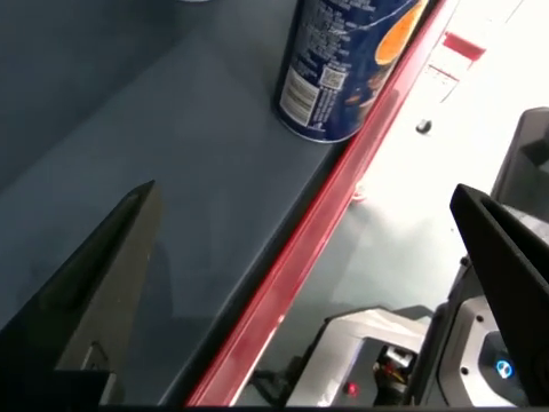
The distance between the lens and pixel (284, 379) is 1007 mm.
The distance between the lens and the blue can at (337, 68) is 214 mm.
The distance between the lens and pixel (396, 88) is 303 mm.
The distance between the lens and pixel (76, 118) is 243 mm.
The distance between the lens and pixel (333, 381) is 855 mm.
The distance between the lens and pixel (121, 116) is 248 mm.
